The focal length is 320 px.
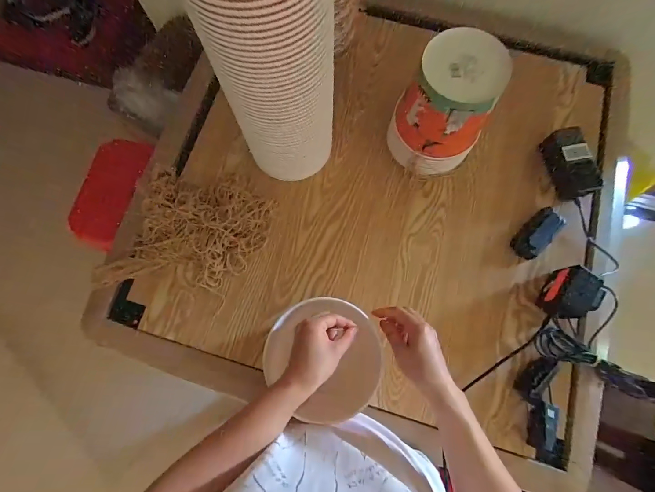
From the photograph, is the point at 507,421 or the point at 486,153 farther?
the point at 486,153

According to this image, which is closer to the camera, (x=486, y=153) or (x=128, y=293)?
(x=128, y=293)

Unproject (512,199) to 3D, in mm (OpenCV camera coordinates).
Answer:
(369, -93, 632)

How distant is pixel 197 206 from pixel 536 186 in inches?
26.13

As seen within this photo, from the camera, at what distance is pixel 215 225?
57.2 centimetres

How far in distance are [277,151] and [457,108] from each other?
30.9 centimetres

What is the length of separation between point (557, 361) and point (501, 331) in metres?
0.09

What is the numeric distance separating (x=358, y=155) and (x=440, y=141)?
17.0 cm

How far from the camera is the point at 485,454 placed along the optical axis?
35.5 centimetres

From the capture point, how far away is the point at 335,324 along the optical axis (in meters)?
0.43

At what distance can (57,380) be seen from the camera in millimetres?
585

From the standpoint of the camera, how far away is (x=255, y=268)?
591mm

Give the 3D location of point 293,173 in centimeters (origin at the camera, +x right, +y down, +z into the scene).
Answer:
(-6.7, -14.2, 62.3)

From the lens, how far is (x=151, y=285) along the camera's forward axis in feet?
1.91

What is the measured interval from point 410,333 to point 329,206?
12.16 inches

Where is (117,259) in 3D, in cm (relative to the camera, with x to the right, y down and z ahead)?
(-39.2, 2.5, 59.1)

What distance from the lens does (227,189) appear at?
60.5 centimetres

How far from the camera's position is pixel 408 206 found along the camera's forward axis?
627 millimetres

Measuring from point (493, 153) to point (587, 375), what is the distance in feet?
1.46

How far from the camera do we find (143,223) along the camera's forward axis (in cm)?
58.4
